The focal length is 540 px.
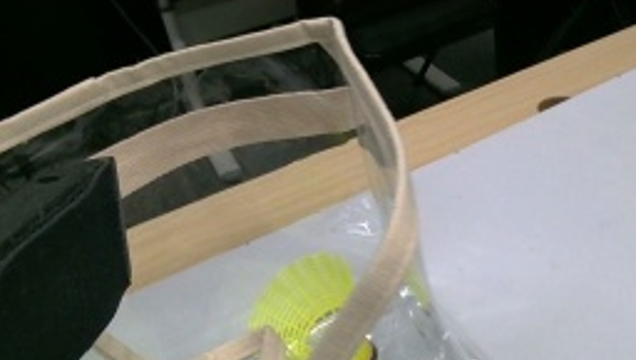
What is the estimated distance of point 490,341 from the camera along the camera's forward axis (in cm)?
32.6

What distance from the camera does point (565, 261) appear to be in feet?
1.194

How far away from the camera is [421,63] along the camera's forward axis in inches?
70.03

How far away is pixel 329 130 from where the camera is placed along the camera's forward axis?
10.80 inches

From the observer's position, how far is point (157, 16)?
1682mm

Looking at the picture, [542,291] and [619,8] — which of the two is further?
[619,8]

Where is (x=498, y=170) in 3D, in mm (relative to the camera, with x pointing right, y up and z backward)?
(153, 8, -448)

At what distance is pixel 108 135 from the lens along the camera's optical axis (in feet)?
0.886

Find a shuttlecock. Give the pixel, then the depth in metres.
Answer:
(316, 314), 0.308 metres

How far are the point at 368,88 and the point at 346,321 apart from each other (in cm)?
8.3

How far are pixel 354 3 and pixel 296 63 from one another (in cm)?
113.9

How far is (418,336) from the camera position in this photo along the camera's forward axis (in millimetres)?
333

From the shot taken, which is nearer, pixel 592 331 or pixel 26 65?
pixel 592 331

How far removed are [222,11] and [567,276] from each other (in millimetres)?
1527

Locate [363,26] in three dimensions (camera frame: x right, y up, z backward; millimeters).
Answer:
(108, 356, -1240)

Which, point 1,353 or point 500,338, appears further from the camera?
point 500,338

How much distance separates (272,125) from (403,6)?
1.091m

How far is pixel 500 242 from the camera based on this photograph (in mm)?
386
